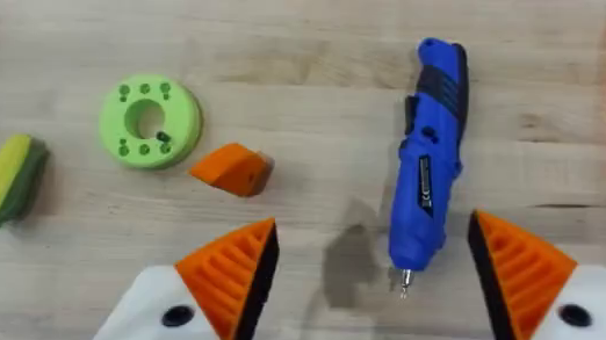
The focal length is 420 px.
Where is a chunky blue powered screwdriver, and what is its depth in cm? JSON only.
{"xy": [437, 103], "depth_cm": 36.2}
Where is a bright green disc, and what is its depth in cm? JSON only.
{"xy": [145, 92], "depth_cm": 40.0}
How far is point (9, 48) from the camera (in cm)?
42.2
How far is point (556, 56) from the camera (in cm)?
40.3
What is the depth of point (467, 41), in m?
0.407
